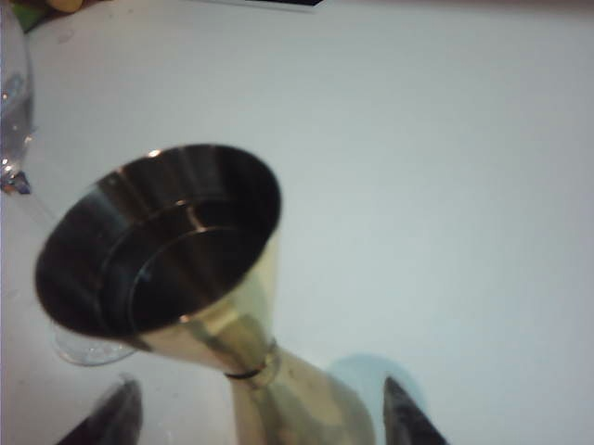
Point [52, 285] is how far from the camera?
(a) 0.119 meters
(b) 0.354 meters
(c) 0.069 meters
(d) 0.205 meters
(c)
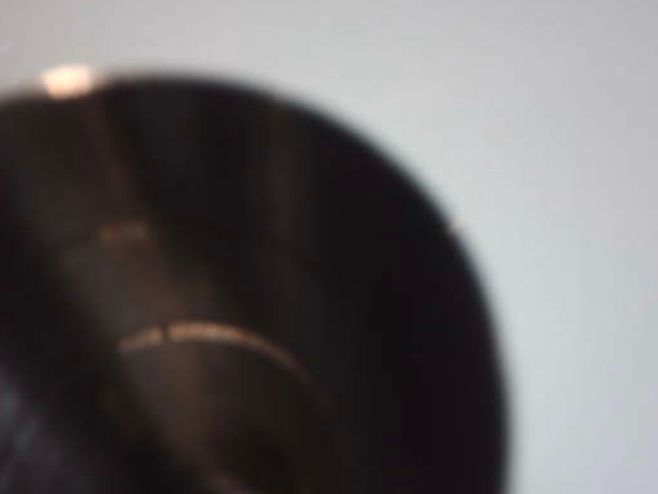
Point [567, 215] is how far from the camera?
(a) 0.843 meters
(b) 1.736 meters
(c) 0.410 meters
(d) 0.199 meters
(d)
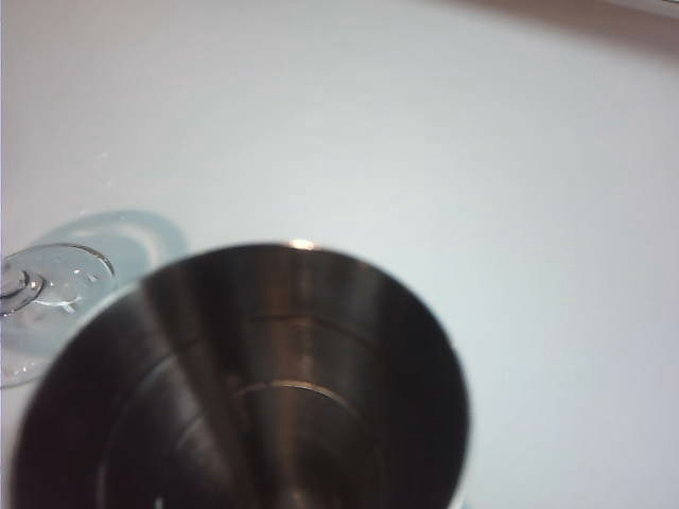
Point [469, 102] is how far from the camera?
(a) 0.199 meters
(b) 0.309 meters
(b)
